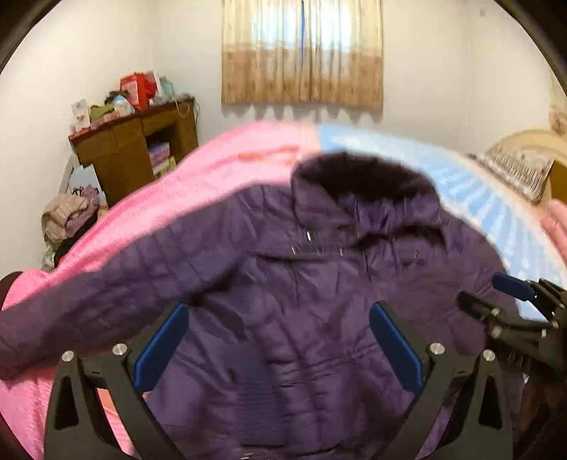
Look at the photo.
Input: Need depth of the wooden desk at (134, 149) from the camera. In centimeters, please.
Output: 117.0
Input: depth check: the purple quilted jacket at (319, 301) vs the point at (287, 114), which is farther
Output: point at (287, 114)
